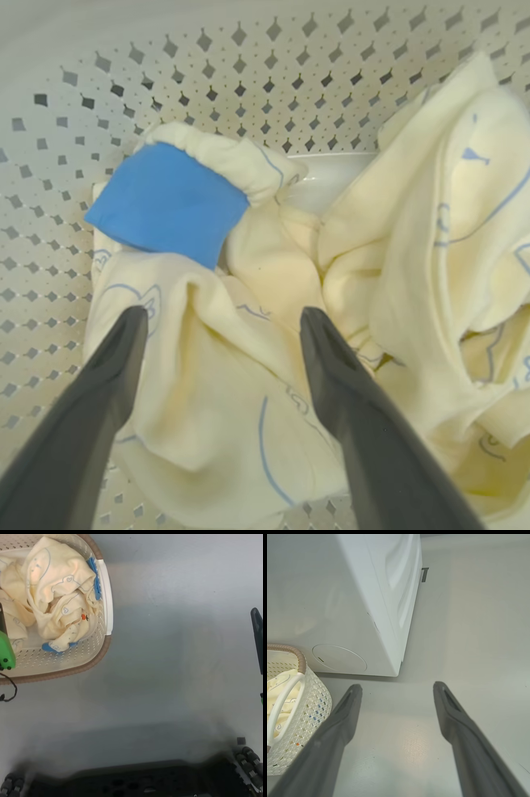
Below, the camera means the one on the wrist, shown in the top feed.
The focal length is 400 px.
- nearer item, the spot at (350, 438) vs the spot at (143, 453): The spot at (350, 438).
- camera-nearest of the spot at (163, 217) and the spot at (193, 297): The spot at (193, 297).
- viewer distance to the spot at (467, 286): 5.2 inches.
- depth to the spot at (259, 361): 5.9 inches.
- range the spot at (350, 438) to the spot at (163, 217): 4.6 inches.
- the spot at (442, 141) camera distance: 5.3 inches.
- the spot at (193, 297)–the spot at (259, 361) distance: 1.4 inches.
- true distance the spot at (442, 141) to the spot at (467, 286): 1.9 inches.
